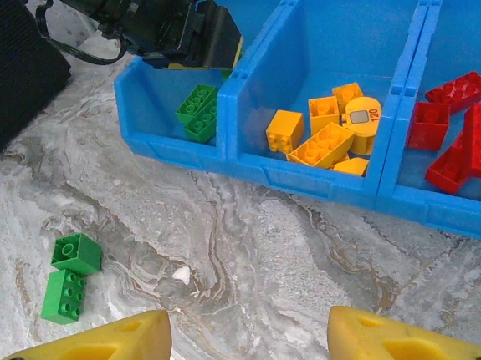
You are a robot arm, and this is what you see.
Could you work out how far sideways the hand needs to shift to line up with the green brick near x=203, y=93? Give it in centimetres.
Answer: 6.0 cm to the left
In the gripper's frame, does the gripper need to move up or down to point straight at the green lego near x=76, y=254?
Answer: down
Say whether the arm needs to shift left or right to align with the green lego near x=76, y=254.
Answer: left
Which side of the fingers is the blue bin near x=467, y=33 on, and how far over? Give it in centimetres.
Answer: 23.6 cm to the right
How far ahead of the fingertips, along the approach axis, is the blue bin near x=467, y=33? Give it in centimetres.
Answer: 31.9 cm
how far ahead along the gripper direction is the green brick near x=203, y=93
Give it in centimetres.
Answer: 41.6 cm
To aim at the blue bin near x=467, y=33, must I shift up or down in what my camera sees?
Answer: up
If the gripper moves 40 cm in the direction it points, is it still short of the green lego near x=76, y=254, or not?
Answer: no
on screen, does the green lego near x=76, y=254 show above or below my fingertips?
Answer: above
